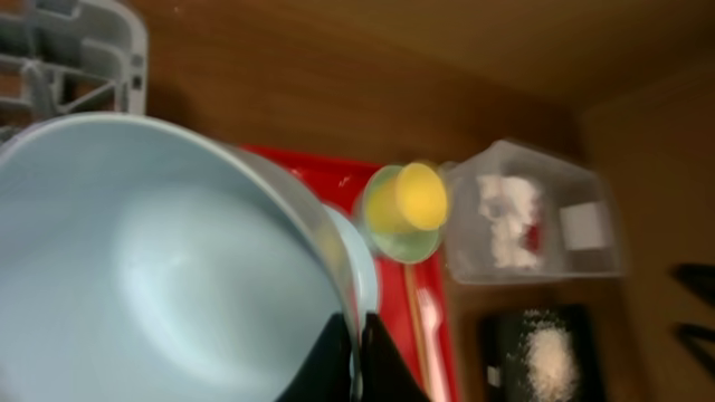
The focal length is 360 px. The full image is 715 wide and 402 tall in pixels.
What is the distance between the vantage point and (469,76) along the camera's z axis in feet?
2.246

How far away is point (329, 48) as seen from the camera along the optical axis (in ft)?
1.650

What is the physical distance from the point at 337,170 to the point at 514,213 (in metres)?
0.311

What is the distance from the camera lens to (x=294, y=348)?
0.447 feet

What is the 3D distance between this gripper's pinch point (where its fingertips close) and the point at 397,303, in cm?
37.2

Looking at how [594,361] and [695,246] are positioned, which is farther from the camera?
[695,246]

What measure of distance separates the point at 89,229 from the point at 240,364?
2.89 inches

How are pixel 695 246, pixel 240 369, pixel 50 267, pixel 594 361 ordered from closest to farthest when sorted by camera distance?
1. pixel 50 267
2. pixel 240 369
3. pixel 594 361
4. pixel 695 246

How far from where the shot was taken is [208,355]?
0.466 feet

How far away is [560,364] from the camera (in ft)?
1.992

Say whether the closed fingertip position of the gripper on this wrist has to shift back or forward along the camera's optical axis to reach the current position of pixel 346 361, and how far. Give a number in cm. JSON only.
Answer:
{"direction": "back", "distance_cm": 2.0}

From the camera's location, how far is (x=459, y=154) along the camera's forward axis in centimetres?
60.5

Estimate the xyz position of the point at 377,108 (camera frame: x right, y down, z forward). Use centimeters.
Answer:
(2.8, -13.5, 52.5)

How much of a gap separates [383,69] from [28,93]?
16.57 inches

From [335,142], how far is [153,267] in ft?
1.152

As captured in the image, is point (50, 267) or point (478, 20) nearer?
point (50, 267)

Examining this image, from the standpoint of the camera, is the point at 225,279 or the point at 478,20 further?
the point at 478,20

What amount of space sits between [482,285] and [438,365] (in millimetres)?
150

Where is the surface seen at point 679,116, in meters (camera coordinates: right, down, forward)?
(0.655, -0.174, 0.729)

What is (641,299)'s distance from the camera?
30.85 inches

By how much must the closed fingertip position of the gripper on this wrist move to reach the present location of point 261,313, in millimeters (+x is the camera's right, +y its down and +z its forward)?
(-35, 8, 41)

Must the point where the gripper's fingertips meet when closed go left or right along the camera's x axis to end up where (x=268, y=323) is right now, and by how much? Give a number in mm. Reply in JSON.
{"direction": "left", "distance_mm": 33}

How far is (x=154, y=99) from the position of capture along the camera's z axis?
13.96 inches

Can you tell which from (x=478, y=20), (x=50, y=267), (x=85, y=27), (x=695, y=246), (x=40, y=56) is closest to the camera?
(x=50, y=267)

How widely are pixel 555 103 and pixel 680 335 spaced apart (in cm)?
60.8

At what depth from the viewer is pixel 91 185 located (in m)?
0.114

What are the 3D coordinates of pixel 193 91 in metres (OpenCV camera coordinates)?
(-0.173, -0.117, 0.380)
